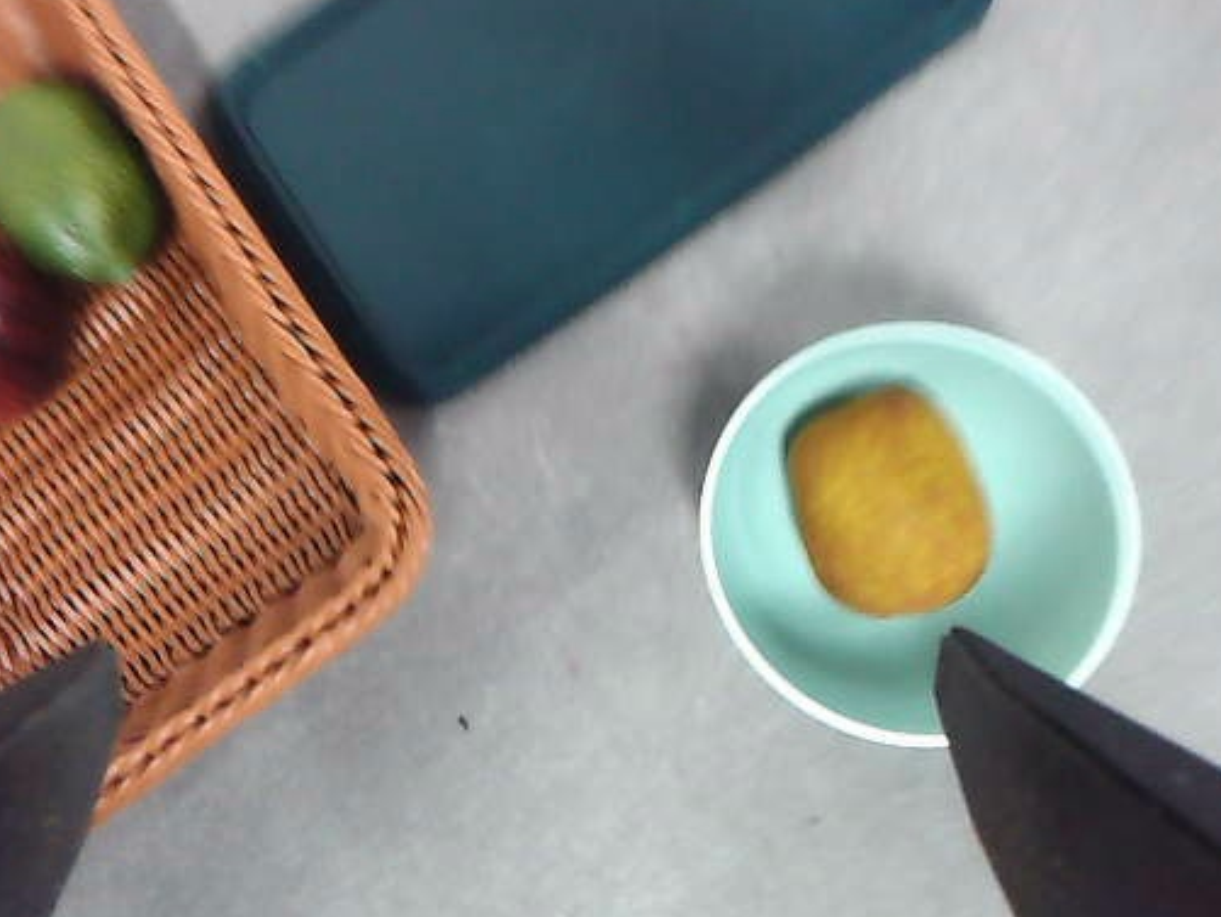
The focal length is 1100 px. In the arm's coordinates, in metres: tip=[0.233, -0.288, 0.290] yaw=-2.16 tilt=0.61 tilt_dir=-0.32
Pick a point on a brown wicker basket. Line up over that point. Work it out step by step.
Brown wicker basket: at (198, 521)
Spot straight below the gripper: (684, 658)
Offset right in the image ≈ -0.176 m
Offset up in the image ≈ 0.052 m
Image right, in the arm's axes = (cos(yaw), sin(yaw)) = (cos(-2.16), sin(-2.16)) = (-0.556, -0.831)
Image up, in the arm's axes = (-sin(yaw), cos(yaw)) = (0.831, -0.556)
Move = offset right × image right + offset up × image up = -0.176 × (-0.556, -0.831) + 0.052 × (0.831, -0.556) = (0.141, 0.117) m
Goal = tip + move = (0.233, -0.288) + (0.141, 0.117) = (0.374, -0.171) m
Length of the move = √(0.141² + 0.117²) = 0.183 m
Lined up already (within 0.02 m)? 0.183 ≥ 0.02, so no
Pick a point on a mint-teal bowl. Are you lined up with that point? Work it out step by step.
Mint-teal bowl: at (1071, 456)
Spot straight below the gripper: (684, 658)
Offset right in the image ≈ 0.121 m
Offset up in the image ≈ 0.059 m
Image right, in the arm's axes = (cos(yaw), sin(yaw)) = (cos(-2.16), sin(-2.16)) = (-0.556, -0.831)
Image up, in the arm's axes = (-sin(yaw), cos(yaw)) = (0.831, -0.556)
Move = offset right × image right + offset up × image up = 0.121 × (-0.556, -0.831) + 0.059 × (0.831, -0.556) = (-0.018, -0.133) m
Goal = tip + move = (0.233, -0.288) + (-0.018, -0.133) = (0.215, -0.421) m
Length of the move = √((-0.018)² + (-0.133)²) = 0.134 m
Lined up (within 0.02 m)? 0.134 ≥ 0.02, so no
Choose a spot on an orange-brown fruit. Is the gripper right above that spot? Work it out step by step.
Orange-brown fruit: at (886, 502)
Spot straight below the gripper: (684, 658)
Offset right in the image ≈ 0.065 m
Offset up in the image ≈ 0.046 m
Image right, in the arm's axes = (cos(yaw), sin(yaw)) = (cos(-2.16), sin(-2.16)) = (-0.556, -0.831)
Image up, in the arm's axes = (-sin(yaw), cos(yaw)) = (0.831, -0.556)
Move = offset right × image right + offset up × image up = 0.065 × (-0.556, -0.831) + 0.046 × (0.831, -0.556) = (0.002, -0.080) m
Goal = tip + move = (0.233, -0.288) + (0.002, -0.080) = (0.235, -0.368) m
Length of the move = √(0.002² + (-0.080)²) = 0.080 m
Lined up (within 0.02 m)? 0.080 ≥ 0.02, so no
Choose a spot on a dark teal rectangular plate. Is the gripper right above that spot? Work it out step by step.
Dark teal rectangular plate: at (614, 86)
Spot straight below the gripper: (684, 658)
Offset right in the image ≈ -0.017 m
Offset up in the image ≈ 0.207 m
Image right, in the arm's axes = (cos(yaw), sin(yaw)) = (cos(-2.16), sin(-2.16)) = (-0.556, -0.831)
Image up, in the arm's axes = (-sin(yaw), cos(yaw)) = (0.831, -0.556)
Move = offset right × image right + offset up × image up = -0.017 × (-0.556, -0.831) + 0.207 × (0.831, -0.556) = (0.181, -0.101) m
Goal = tip + move = (0.233, -0.288) + (0.181, -0.101) = (0.414, -0.389) m
Length of the move = √(0.181² + (-0.101)²) = 0.207 m
Lined up (within 0.02 m)? 0.207 ≥ 0.02, so no
